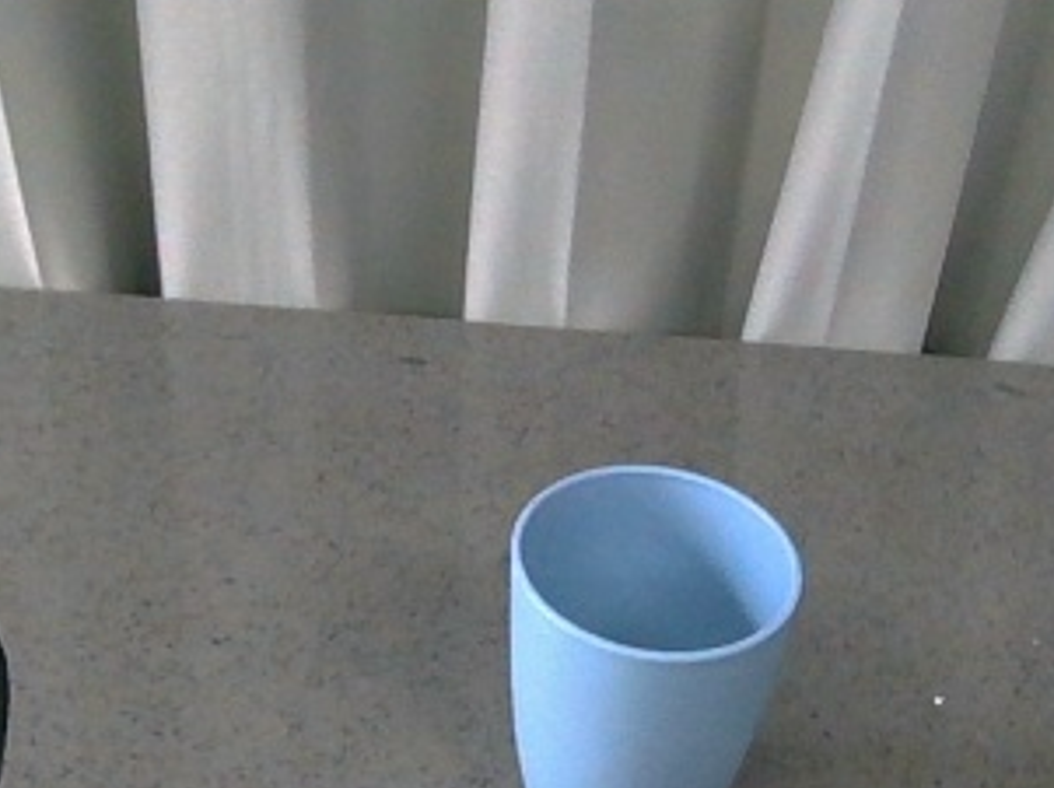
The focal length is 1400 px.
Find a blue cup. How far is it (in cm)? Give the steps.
Position in the image: (646, 663)
Endpoints: (512, 670), (779, 670)
Span in pixels = 779 − 512 = 267 px
Real span ≈ 7.1 cm
Depth = focal length × real span / span in pixels = 1400 × 7.1 / 267 = 37.2 cm
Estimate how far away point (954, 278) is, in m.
0.667
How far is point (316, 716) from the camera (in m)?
0.462
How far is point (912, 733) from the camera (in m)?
0.460
